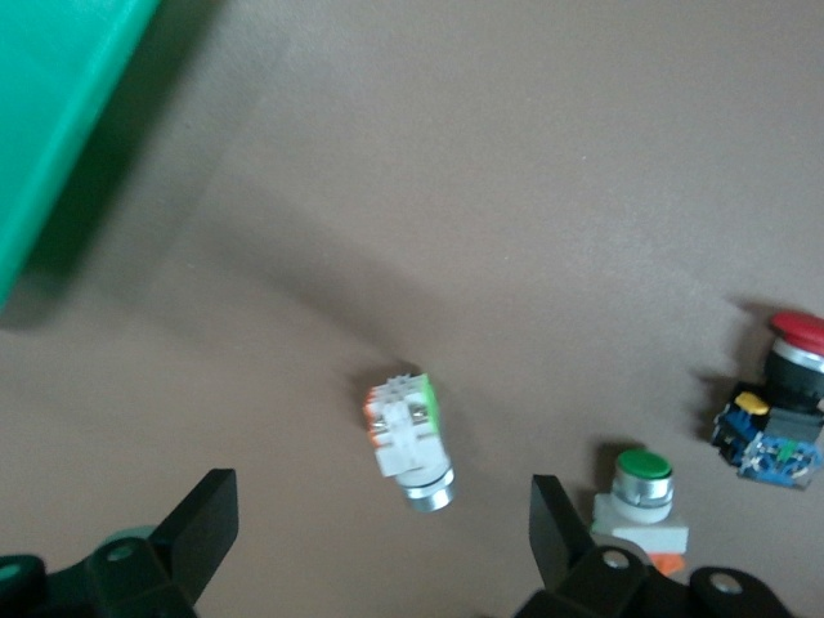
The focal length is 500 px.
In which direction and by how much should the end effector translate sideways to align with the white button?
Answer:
Something like 0.3 in to the right.
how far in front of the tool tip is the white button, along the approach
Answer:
Approx. 2.3 in.
